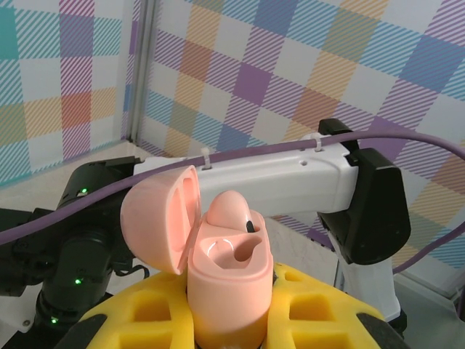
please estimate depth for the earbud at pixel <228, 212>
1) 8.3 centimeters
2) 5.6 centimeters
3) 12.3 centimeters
1) 8.3 centimeters
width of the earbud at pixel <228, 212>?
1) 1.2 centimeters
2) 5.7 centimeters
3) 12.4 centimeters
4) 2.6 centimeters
1) 1.2 centimeters
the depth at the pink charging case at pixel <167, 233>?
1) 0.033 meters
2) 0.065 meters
2) 0.065 meters
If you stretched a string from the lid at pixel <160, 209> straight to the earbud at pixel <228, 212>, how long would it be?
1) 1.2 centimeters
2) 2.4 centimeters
2) 2.4 centimeters
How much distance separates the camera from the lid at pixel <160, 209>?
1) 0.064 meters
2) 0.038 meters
1) 0.064 meters
